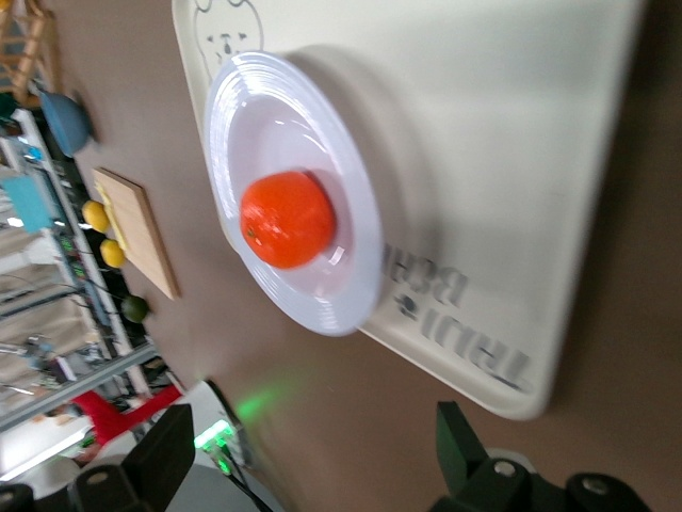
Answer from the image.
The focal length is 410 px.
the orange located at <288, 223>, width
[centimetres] Approx. 7.0 centimeters
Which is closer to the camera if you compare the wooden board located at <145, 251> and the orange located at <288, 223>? The orange
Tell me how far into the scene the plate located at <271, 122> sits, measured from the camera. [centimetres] Approx. 32.7 centimeters
